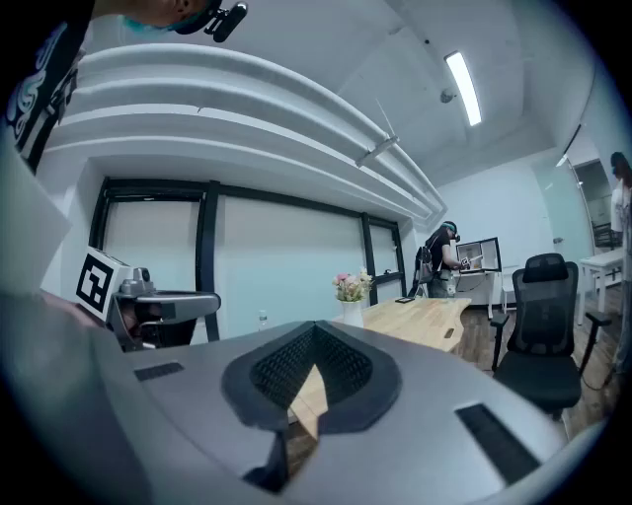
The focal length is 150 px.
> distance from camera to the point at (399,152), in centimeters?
108.0 cm
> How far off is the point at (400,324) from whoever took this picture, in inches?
30.2 in
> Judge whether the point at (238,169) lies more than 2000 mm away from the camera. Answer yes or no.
No
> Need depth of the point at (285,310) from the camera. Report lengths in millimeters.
1205 mm
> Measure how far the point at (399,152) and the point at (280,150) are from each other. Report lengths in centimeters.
101.2 cm
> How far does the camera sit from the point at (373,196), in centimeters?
164.2 cm
